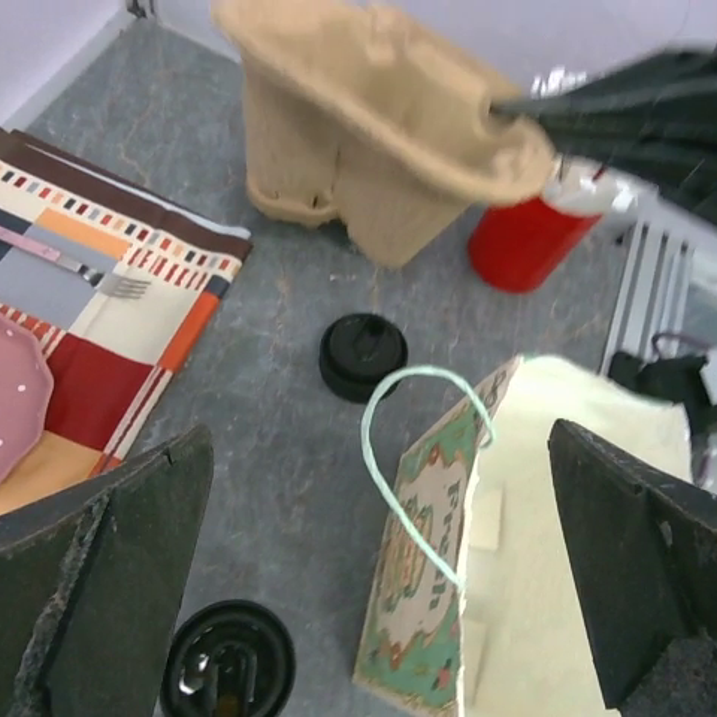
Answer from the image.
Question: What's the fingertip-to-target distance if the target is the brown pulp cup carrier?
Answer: Around 7.4 cm to the brown pulp cup carrier.

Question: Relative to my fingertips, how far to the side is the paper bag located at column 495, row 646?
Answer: That's 9.9 cm to the right.

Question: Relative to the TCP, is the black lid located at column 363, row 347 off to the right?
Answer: No

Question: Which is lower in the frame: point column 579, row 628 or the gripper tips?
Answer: In the frame, point column 579, row 628 appears lower than the gripper tips.

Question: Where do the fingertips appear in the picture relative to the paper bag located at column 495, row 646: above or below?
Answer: In the picture, the fingertips are above the paper bag located at column 495, row 646.

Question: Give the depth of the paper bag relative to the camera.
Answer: Depth: 51.9 cm.

